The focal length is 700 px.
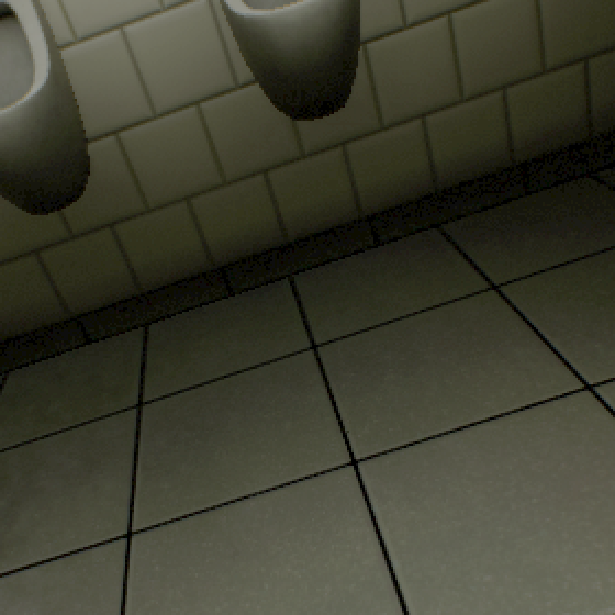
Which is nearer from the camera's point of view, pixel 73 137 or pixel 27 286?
pixel 73 137

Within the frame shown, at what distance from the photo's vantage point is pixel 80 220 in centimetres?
215

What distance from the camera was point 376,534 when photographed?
1.26 metres

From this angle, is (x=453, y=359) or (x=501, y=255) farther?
(x=501, y=255)

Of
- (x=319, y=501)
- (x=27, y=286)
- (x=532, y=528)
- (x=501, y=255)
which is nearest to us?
(x=532, y=528)

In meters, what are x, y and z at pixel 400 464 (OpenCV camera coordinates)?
(0.19, 0.32, 1.41)

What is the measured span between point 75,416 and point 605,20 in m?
1.89

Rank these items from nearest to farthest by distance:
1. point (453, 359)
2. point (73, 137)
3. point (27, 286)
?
point (453, 359), point (73, 137), point (27, 286)

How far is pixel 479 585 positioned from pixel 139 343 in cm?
140

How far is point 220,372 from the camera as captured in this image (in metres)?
1.92

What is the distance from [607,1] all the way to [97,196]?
5.17 feet

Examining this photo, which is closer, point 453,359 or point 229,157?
point 453,359

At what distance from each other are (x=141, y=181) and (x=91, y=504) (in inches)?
39.5

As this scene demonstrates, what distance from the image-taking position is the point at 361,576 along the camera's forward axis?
1.19 m

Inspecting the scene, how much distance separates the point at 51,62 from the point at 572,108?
59.8 inches

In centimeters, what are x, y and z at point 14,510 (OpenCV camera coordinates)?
(-71, 50, 162)

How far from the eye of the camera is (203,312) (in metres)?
2.27

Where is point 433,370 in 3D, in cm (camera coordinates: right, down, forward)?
(29, 16, 165)

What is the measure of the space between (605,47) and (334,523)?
1.67 metres

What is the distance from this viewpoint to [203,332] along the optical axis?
7.06 ft

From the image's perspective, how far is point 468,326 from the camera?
69.9 inches

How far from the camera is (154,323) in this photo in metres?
2.30

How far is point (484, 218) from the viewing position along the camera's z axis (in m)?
2.28
